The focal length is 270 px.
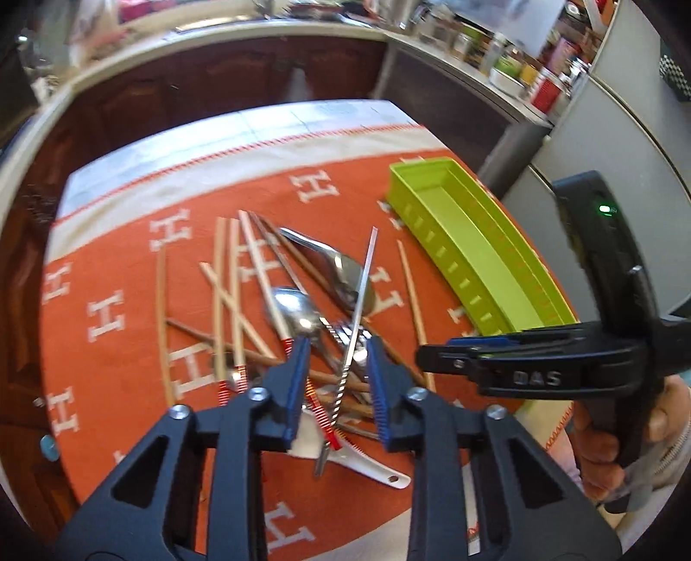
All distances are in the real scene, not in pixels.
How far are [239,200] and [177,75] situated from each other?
0.657 metres

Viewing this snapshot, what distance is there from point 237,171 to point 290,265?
149 mm

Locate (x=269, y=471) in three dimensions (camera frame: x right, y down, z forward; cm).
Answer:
(-5.2, 14.9, 15.1)

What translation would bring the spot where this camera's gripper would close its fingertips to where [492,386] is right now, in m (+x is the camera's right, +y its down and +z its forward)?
(0.070, 0.018, -0.033)

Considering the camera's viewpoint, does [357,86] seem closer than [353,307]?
No

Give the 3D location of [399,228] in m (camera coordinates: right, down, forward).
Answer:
(0.068, -0.047, 0.290)

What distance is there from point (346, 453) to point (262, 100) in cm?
97.1

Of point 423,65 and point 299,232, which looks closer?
point 299,232

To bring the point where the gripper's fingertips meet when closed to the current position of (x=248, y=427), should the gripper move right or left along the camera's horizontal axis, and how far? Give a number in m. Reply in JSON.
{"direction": "left", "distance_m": 0.025}

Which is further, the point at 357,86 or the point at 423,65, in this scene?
the point at 357,86

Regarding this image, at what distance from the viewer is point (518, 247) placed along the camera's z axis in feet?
0.881

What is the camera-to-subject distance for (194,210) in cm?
25.4

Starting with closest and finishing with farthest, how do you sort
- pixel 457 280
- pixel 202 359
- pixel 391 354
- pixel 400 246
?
pixel 202 359 → pixel 391 354 → pixel 457 280 → pixel 400 246

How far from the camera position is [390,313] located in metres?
0.237

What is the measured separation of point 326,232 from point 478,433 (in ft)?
0.762

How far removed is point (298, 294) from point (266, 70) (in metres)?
0.827

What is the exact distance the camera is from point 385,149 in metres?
0.371

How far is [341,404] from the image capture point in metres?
0.180

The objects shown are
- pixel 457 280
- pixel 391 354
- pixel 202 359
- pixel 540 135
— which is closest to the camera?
pixel 202 359

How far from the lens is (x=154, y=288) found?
20.3 centimetres

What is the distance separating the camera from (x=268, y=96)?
75.1 centimetres

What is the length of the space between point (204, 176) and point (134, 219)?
10.1 centimetres

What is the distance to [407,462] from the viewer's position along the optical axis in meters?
0.169

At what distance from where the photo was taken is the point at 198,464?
5.5 centimetres

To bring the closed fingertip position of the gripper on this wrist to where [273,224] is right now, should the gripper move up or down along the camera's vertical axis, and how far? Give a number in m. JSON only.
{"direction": "up", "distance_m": 0.083}

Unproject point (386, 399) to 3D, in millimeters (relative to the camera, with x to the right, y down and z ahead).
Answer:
(16, 42, 78)

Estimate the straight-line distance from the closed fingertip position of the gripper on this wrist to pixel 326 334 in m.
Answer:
0.086
